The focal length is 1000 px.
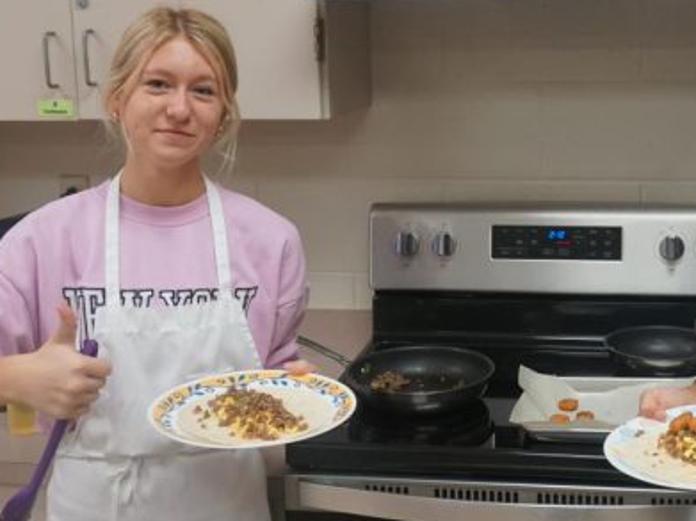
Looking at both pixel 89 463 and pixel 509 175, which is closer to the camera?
pixel 89 463

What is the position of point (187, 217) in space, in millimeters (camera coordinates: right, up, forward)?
(-218, 61, 1412)

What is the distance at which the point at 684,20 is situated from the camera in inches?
77.5

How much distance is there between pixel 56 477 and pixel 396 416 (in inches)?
19.6

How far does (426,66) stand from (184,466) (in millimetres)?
1076

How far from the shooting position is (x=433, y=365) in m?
1.77

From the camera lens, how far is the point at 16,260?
137 centimetres

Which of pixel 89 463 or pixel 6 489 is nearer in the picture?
pixel 89 463

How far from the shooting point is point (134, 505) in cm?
141

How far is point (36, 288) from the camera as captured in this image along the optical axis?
139 cm

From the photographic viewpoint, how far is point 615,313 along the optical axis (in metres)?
1.95

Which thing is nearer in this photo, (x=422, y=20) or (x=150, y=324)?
(x=150, y=324)

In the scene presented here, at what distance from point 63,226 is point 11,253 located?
0.24 ft

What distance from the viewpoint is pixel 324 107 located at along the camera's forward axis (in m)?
1.87

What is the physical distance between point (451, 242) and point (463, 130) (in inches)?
10.8

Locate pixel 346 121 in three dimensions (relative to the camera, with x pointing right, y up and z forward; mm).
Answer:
(-1, 307, 2194)

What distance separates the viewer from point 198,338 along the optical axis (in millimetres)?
1379

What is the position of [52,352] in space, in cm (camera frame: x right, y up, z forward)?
(-35, -11, 125)

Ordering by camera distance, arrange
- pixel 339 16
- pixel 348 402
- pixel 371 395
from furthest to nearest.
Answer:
1. pixel 339 16
2. pixel 371 395
3. pixel 348 402

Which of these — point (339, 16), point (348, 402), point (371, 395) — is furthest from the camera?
point (339, 16)

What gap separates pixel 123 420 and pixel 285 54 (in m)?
0.77

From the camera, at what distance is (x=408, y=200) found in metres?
2.19

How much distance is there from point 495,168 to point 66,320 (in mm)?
1136
